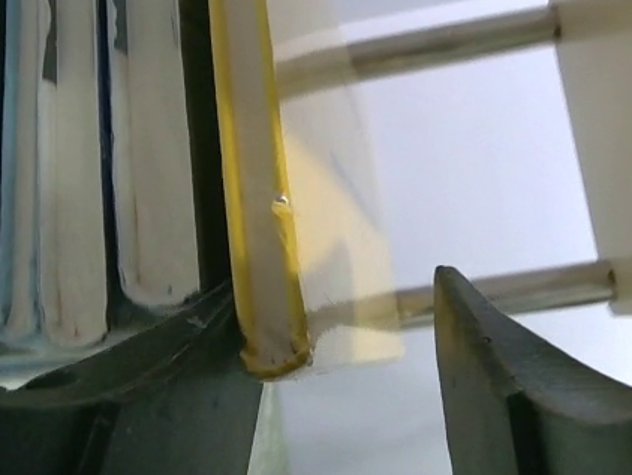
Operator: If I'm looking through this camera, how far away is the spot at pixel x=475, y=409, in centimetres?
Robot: 8.7 centimetres
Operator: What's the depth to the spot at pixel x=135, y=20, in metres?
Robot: 0.144 metres
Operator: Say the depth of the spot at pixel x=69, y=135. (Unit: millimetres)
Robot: 144 millimetres
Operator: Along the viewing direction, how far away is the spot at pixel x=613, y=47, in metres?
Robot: 0.240 metres
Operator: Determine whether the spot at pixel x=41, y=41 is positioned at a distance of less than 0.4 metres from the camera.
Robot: yep
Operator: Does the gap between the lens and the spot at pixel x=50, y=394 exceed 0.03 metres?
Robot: yep
